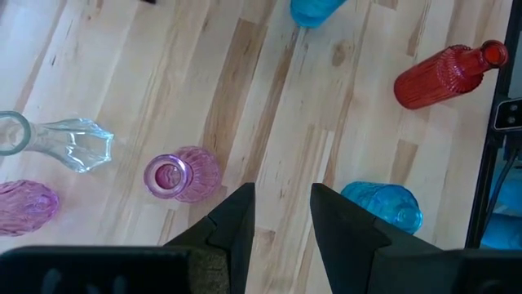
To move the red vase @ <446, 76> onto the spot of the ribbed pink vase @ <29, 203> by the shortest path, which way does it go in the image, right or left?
left

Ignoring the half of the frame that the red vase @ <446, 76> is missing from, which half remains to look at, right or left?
right

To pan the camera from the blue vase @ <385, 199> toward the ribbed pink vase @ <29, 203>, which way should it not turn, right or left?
right

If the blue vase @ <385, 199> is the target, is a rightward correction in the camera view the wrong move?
no

